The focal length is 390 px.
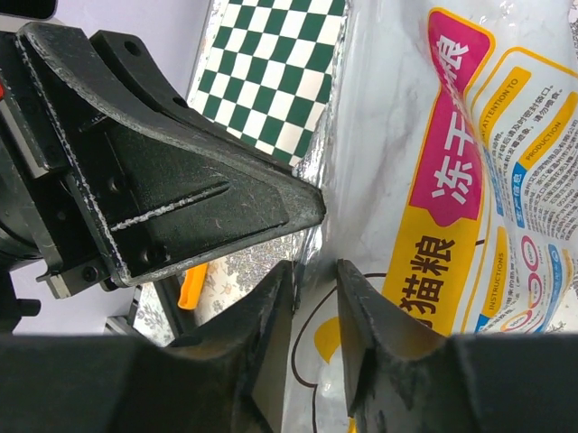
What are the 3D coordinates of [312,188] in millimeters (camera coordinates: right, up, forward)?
(8, 9, 135)

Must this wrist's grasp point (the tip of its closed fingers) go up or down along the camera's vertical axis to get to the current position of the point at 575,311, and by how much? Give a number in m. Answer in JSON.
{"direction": "down", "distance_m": 0.058}

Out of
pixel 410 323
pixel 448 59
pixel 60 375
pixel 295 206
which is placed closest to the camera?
pixel 60 375

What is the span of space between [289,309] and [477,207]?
3.44 inches

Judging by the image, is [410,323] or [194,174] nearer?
[410,323]

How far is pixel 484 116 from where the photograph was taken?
0.174 metres

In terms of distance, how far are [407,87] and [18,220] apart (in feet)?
0.564

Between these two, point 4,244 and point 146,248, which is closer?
point 146,248

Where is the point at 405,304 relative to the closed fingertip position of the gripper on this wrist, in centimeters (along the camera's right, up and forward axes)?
(3.8, -1.7, 1.0)

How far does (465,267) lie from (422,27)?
0.097 metres

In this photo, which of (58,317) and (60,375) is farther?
(58,317)

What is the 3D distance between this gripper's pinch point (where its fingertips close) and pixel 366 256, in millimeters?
21

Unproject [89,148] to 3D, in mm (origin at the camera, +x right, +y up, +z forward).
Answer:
(-75, 26, 152)

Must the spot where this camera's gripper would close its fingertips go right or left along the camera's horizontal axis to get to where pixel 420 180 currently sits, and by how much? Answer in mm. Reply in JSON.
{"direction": "right", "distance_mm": 41}

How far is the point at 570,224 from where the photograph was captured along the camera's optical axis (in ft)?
0.698

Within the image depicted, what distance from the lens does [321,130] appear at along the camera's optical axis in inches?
5.43

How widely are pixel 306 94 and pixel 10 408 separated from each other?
51.6 centimetres

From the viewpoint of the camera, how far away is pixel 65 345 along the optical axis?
0.116ft

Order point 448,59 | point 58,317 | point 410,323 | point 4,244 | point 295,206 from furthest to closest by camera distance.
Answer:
1. point 58,317
2. point 4,244
3. point 448,59
4. point 295,206
5. point 410,323

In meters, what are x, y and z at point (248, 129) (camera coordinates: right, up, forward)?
(-0.058, 0.127, 0.579)

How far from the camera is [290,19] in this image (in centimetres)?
55.2

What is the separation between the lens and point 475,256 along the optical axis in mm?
157

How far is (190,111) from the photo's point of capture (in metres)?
0.169

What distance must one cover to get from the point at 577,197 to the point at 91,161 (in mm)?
237

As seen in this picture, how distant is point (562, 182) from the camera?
0.195 metres

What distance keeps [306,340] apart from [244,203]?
0.058 metres

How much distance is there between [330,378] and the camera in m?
0.162
